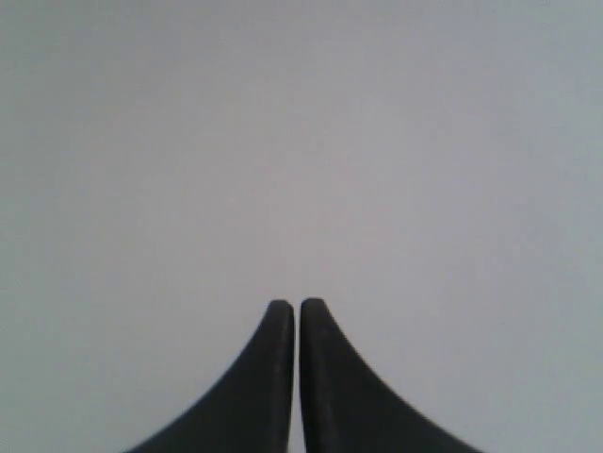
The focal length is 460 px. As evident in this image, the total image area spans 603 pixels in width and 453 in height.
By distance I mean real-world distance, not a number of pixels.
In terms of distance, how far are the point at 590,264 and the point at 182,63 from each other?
35.1 centimetres

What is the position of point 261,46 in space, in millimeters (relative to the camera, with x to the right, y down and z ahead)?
(-31, -129, 376)

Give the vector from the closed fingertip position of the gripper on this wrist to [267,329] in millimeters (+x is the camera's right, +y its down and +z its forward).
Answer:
(-6, -6, -22)

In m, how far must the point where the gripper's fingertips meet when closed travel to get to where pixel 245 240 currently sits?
0.234

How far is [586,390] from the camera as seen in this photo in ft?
1.116

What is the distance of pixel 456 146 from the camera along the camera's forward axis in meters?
0.368

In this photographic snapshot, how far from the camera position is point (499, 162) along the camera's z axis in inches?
14.44

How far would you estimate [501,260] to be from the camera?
0.355 metres

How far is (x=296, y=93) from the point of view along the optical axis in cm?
37.0

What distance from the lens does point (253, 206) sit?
0.355 m

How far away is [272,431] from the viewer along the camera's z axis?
0.063 metres

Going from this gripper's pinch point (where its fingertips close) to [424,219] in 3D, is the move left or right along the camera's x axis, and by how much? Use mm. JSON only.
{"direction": "right", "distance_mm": 96}

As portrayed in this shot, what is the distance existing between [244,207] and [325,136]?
0.277 feet

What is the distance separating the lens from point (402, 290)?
1.145ft

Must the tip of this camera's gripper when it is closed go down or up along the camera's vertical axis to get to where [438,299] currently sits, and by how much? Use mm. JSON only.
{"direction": "down", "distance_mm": 37}

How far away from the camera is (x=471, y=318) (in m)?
0.347

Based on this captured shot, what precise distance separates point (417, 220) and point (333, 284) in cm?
8.2

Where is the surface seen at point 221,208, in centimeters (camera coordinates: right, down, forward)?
(-6.0, 0.1, 35.4)

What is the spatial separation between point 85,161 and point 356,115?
212 millimetres

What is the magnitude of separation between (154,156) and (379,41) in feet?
0.663

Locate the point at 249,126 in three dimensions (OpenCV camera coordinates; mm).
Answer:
(-40, -63, 364)

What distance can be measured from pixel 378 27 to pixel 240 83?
0.122m
